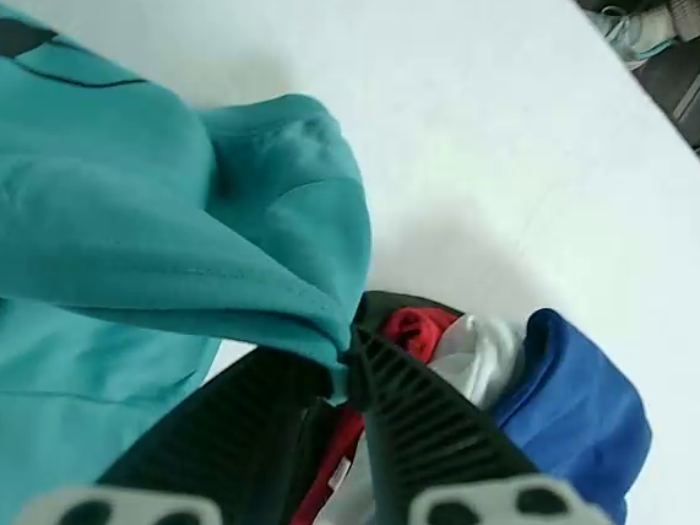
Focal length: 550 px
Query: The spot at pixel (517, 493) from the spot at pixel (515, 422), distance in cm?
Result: 16.0 cm
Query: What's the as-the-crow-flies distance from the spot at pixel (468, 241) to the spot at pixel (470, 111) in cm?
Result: 7.3 cm
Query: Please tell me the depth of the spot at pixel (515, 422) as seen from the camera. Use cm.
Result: 22.6 cm
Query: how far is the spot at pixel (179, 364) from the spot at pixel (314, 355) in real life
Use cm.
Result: 13.9 cm
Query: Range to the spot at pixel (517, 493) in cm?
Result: 7.6 cm
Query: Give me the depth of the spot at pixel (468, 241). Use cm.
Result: 31.1 cm
